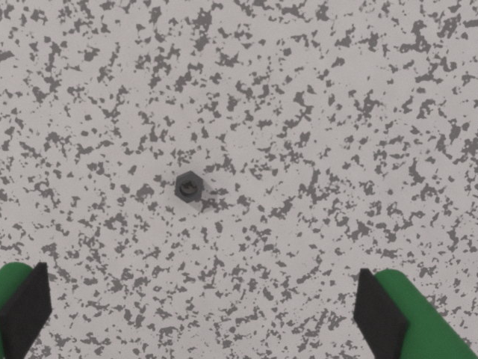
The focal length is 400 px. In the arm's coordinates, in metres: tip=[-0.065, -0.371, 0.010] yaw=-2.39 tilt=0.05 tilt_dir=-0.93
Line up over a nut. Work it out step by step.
Nut: pixel (184, 195)
Spot straight below the gripper: (203, 194)
Offset right in the picture ≈ -0.009 m
Offset up in the picture ≈ 0.000 m
Picture right, in the arm's axes = (cos(yaw), sin(yaw)) = (cos(-2.39), sin(-2.39)) = (-0.731, -0.683)
Picture up, in the arm's axes = (-sin(yaw), cos(yaw)) = (0.683, -0.731)
Move = offset right × picture right + offset up × picture up = -0.009 × (-0.731, -0.683) + 0.000 × (0.683, -0.731) = (0.007, 0.006) m
New position = tip + move = (-0.065, -0.371) + (0.007, 0.006) = (-0.058, -0.365) m
Length of the move = √(0.007² + 0.006²) = 0.009 m
Lined up to begin with (within 0.02 m)? 0.009 < 0.02, so yes
